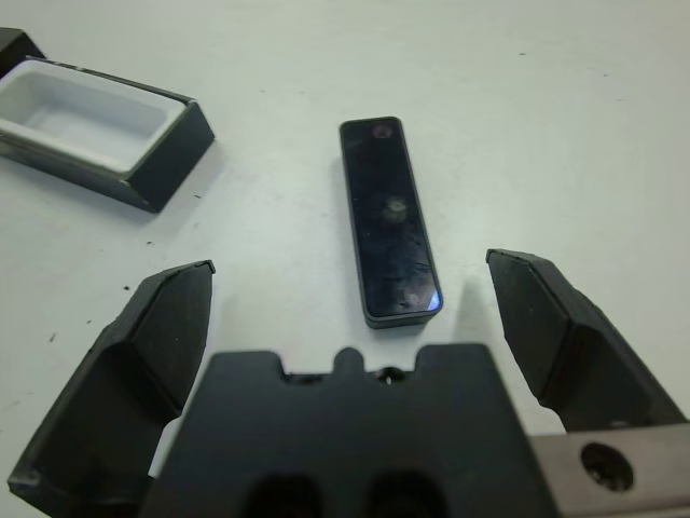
Does the camera see point (299, 346) from a shorter distance than point (195, 26)? (Y/N) -> Y
Is it point (591, 105) or point (540, 200) that's farther from the camera? -> Point (591, 105)
Check whether the distance from the camera to point (350, 158) is below 7 cm. (Y/N) -> N
What distance is point (511, 40) from the camera at? Report lengths in centimeters. -> 18.3 cm
